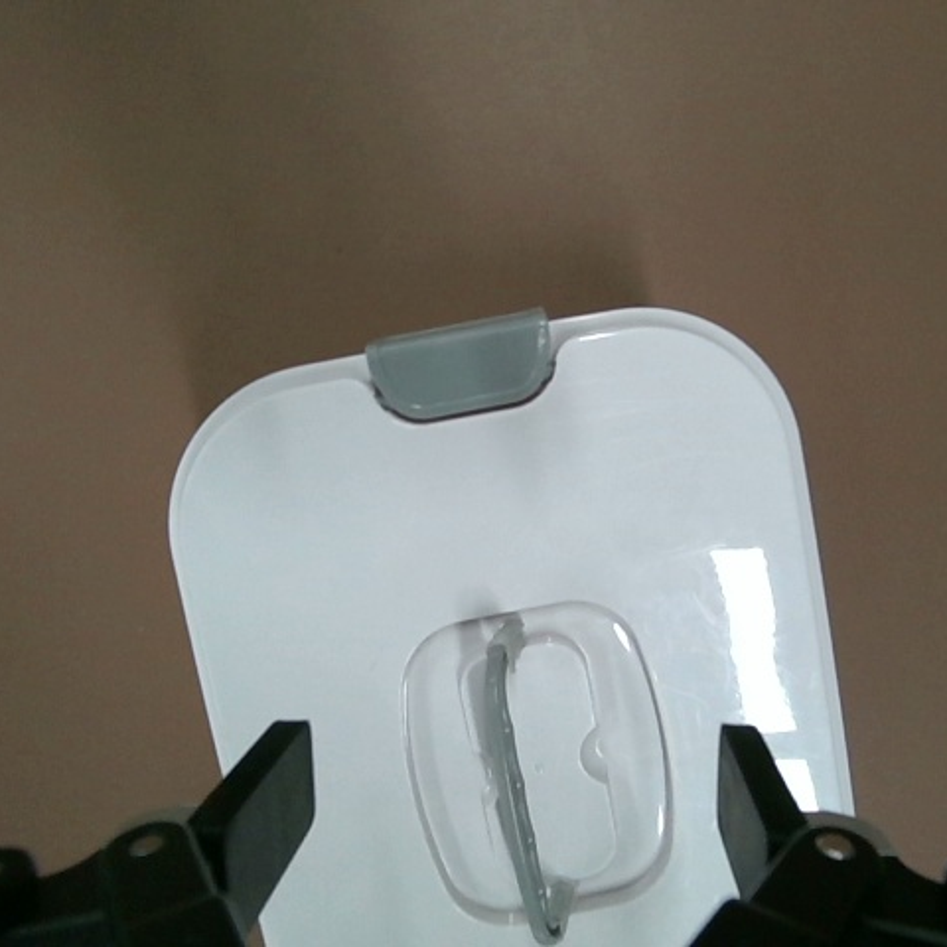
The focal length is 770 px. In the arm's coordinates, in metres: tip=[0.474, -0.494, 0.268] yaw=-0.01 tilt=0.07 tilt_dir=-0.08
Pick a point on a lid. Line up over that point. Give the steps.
Lid: pixel (513, 596)
Going straight down, the gripper lands at: (512, 619)
Error right in the image ≈ 0.001 m
Error up in the image ≈ 0.009 m
Image right, in the arm's axes = (cos(yaw), sin(yaw)) = (cos(-0.01), sin(-0.01)) = (1.000, -0.010)
Image up, in the arm's axes = (-sin(yaw), cos(yaw)) = (0.010, 1.000)
Move = error right × image right + error up × image up = 0.001 × (1.000, -0.010) + 0.009 × (0.010, 1.000) = (0.001, 0.009) m
Goal = tip + move = (0.474, -0.494) + (0.001, 0.009) = (0.475, -0.485) m
Distance to move = √(0.001² + 0.009²) = 0.009 m
Lined up before the move (within 0.02 m)? 0.009 < 0.02, so yes
